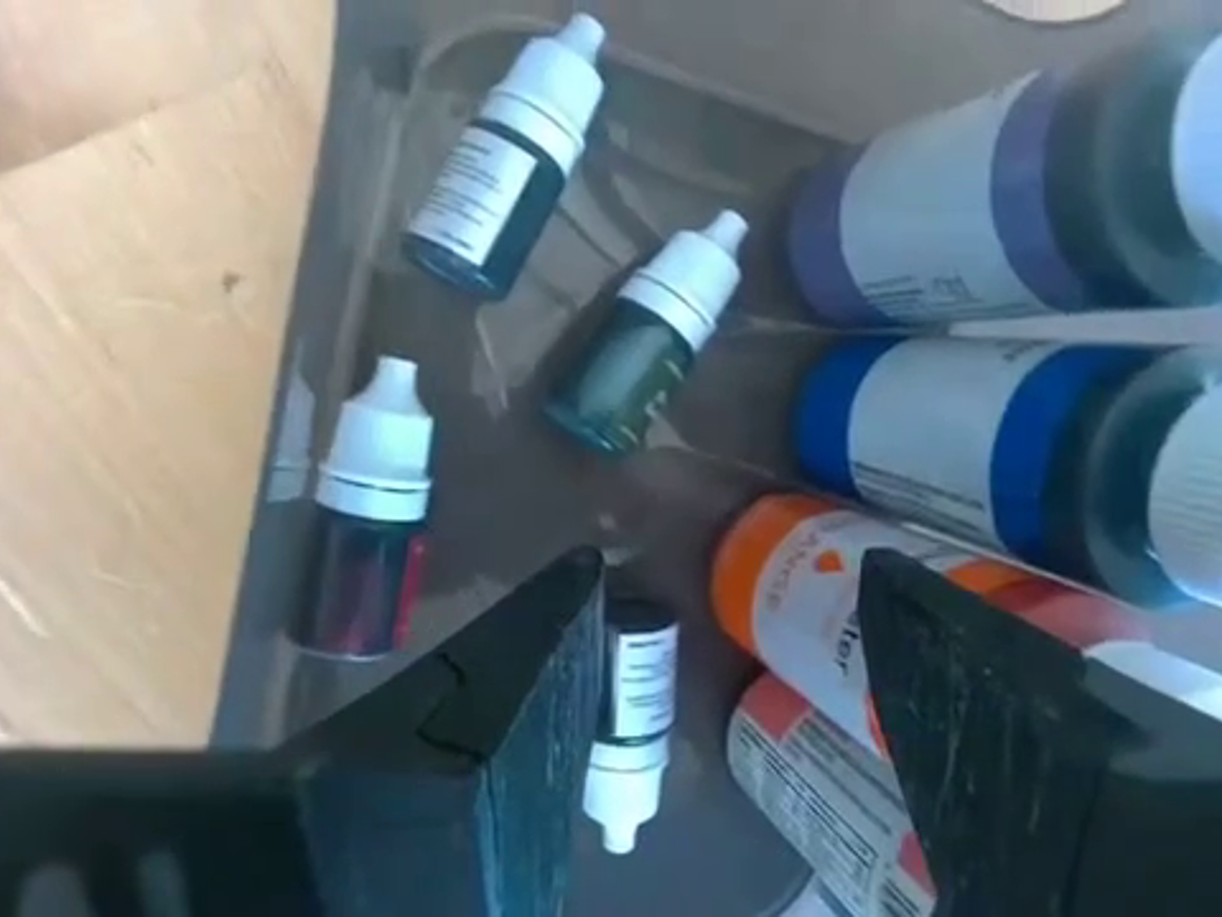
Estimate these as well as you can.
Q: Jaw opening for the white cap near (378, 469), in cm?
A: 1.4
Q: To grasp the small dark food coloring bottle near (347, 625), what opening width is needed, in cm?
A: 1.7
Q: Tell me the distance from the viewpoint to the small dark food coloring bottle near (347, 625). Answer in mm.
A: 132
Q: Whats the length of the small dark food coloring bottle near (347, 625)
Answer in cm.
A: 4.9
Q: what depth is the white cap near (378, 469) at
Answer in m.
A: 0.131
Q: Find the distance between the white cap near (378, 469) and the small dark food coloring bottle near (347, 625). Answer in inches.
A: 1.0
